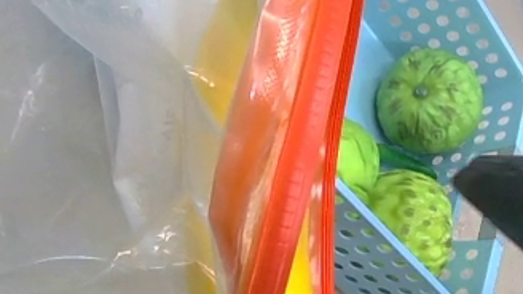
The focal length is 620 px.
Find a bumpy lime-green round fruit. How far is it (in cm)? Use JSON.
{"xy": [431, 91], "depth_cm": 41.8}
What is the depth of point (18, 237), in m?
0.272
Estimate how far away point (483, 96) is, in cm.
44.6
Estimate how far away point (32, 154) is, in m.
0.286
